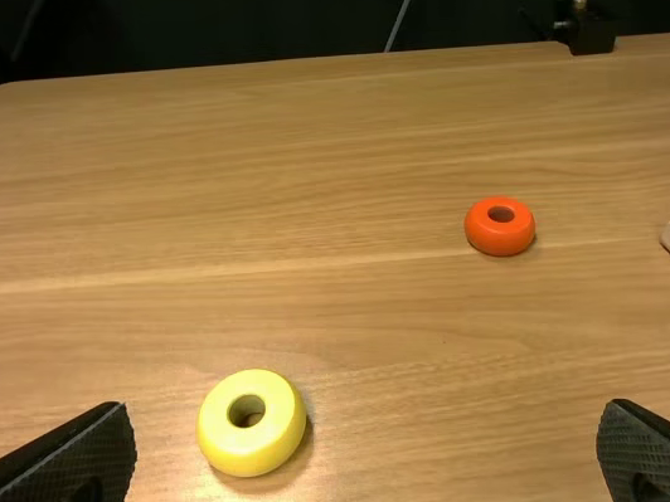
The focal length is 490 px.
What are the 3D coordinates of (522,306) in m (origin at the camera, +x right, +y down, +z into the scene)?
(0.105, 0.031, 0.272)

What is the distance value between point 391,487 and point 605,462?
0.144 meters

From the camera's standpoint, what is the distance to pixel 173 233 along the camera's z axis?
0.351 m

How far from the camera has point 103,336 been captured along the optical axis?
28.5cm

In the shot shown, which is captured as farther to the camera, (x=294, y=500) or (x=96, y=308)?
(x=96, y=308)

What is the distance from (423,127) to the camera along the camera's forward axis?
43.4cm

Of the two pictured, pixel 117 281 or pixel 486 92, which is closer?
pixel 117 281

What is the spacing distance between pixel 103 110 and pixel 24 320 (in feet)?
0.953

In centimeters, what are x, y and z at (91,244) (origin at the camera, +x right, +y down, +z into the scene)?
(-16.9, -0.4, 35.0)

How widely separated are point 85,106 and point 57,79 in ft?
0.334

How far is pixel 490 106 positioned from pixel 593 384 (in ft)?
0.989

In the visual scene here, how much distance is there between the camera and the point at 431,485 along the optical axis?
0.204 metres

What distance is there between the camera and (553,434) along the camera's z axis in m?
0.214

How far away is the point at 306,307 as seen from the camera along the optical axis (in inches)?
11.32

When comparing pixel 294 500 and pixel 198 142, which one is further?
pixel 198 142

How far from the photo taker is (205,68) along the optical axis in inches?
22.85

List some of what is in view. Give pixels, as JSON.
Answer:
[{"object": "orange ring", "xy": [500, 238]}]

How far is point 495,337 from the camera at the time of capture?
25.8 centimetres
